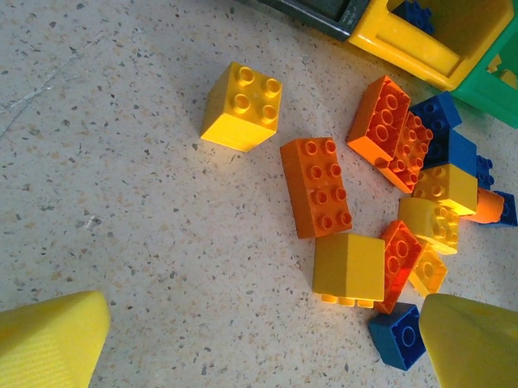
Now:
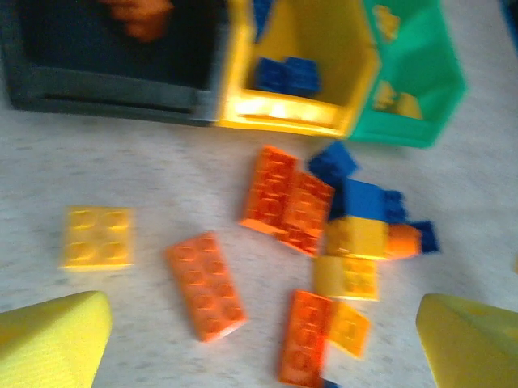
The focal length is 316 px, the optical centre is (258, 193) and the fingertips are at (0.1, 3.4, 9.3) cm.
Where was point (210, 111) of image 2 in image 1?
[350, 23]
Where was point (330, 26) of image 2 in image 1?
out of view
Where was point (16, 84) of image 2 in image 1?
out of view
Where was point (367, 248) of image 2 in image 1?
[462, 199]
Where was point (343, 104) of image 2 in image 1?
[463, 54]
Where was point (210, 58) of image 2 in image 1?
out of view
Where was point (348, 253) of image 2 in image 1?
[443, 199]
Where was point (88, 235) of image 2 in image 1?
[245, 91]
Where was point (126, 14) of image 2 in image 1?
out of view
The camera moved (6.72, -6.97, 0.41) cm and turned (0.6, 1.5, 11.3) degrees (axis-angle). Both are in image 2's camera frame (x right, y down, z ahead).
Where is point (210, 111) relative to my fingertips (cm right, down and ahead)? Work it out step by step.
Match in image 1: (350, 23)
Lens distortion: small
Corrected for the turn = (350, 23) rotated by (-0.6, -1.5, -11.3) degrees = (306, 14)
Shift in y = 14 - 111 = -97 px
Pixels from centre = 14 - 193 = -179 px
Depth = (focal length · move down - pixels from centre · move ahead) / shift = (316 · (-6.97) - (-179) · 0.41) / (-97) = (-2202.52 - (-73.39)) / (-97) = -2129.13 / (-97) = 21.9 cm
Right of the camera = (x - centre x) · depth / focal length = (210 - 258) · 21.9 / 316 = -3.3 cm
Down from the camera = (y - centre y) · depth / focal length = (111 - 193) · 21.9 / 316 = -5.7 cm
From the fingertips = (right, down, depth) - fingertips = (-3.3, -5.7, 21.9) - (0.1, 3.4, 9.3) = (-3.4, -9.1, 12.6) cm
Between the fingers? no
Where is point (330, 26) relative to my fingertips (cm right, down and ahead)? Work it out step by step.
Match in image 1: out of view, so can't triangulate
Depth by eye ≈ 28.0 cm
Right of the camera ≈ 6.4 cm
Down from the camera ≈ -15.0 cm
From the fingertips = (right, down, depth) - fingertips = (6.4, -15.0, 28.0) - (0.1, 3.4, 9.3) = (6.3, -18.4, 18.7) cm
Between the fingers? no
